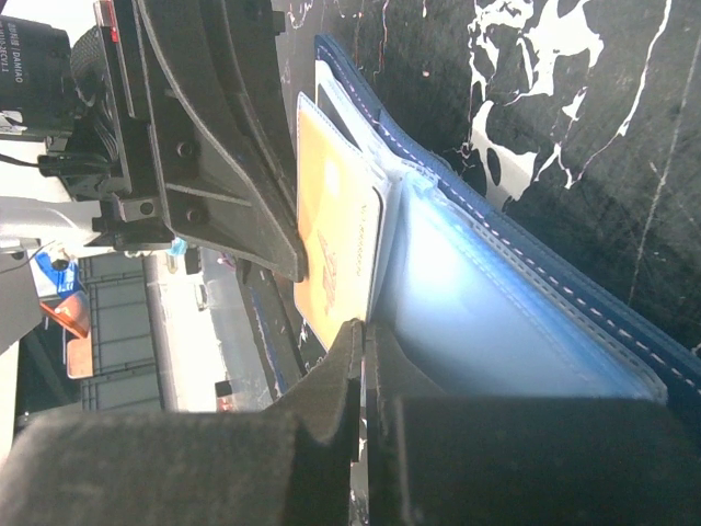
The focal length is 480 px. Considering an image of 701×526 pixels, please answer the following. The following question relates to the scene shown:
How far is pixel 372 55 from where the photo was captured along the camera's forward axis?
178 mm

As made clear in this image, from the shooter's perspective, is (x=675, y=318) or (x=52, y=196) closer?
(x=675, y=318)

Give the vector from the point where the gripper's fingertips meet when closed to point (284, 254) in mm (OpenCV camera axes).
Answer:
(-24, -22, 29)

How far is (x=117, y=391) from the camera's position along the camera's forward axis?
236.8cm

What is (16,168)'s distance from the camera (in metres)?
0.288

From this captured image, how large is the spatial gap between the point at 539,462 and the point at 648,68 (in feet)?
0.267

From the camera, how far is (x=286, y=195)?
0.182 metres

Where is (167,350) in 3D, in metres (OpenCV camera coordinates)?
(-0.963, 0.459, 2.540)

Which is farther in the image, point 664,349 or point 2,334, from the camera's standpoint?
point 2,334

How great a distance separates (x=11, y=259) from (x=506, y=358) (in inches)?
47.16

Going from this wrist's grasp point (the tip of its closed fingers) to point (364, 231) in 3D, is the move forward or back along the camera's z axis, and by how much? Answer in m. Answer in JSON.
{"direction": "back", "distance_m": 0.019}

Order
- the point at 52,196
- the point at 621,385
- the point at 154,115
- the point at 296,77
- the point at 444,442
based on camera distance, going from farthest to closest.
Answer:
the point at 52,196 > the point at 296,77 > the point at 154,115 > the point at 621,385 > the point at 444,442

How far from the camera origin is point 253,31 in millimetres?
199

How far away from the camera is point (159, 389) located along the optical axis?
7.876 feet

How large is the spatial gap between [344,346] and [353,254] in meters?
0.033

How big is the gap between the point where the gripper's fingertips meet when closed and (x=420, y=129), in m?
0.067

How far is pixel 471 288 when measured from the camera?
0.107 m

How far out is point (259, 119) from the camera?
0.629ft

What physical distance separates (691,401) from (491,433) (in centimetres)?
7.2

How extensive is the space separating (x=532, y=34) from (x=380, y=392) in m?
0.086

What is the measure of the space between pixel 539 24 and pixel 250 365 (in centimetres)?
56.3

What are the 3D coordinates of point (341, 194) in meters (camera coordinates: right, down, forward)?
(-0.002, -0.020, 0.139)

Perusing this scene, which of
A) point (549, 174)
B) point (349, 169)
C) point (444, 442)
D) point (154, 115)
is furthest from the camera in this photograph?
point (154, 115)

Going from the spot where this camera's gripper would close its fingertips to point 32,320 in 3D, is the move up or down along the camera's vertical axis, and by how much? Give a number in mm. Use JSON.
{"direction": "down", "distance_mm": 116}

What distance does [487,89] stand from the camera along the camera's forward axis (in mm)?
122

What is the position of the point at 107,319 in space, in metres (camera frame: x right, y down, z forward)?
(-1.316, 0.307, 2.633)

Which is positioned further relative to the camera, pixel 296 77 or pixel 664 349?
pixel 296 77
